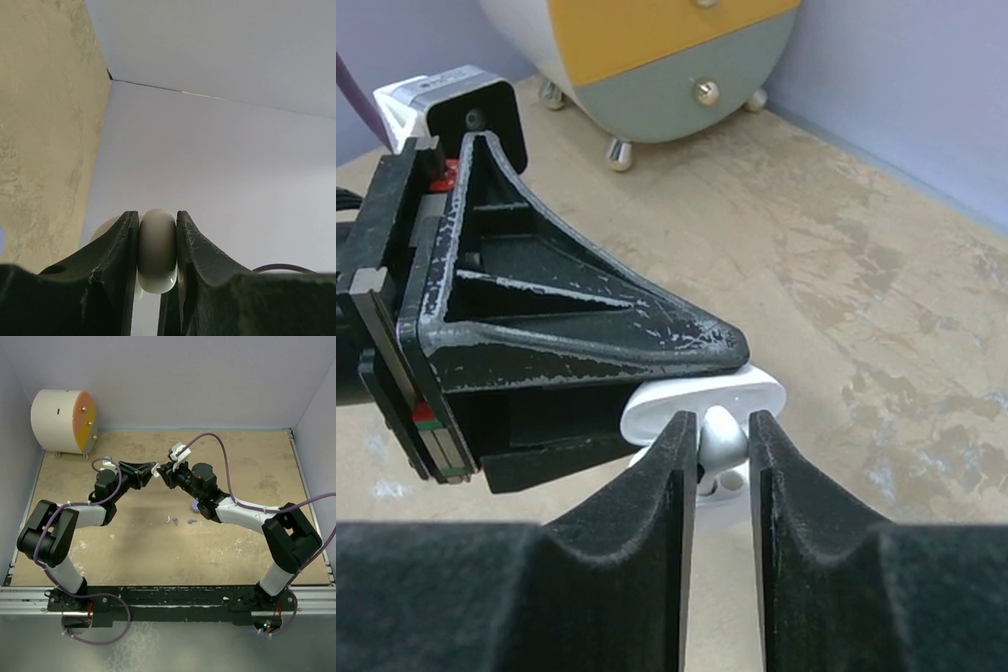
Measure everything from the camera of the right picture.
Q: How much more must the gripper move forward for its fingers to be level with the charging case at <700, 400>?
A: 0.010 metres
